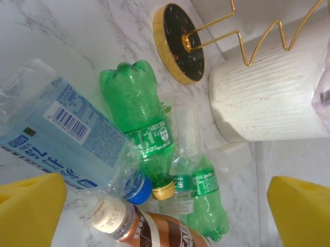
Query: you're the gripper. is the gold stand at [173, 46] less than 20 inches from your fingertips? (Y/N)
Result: Y
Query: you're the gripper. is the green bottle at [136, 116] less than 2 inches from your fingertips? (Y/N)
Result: N
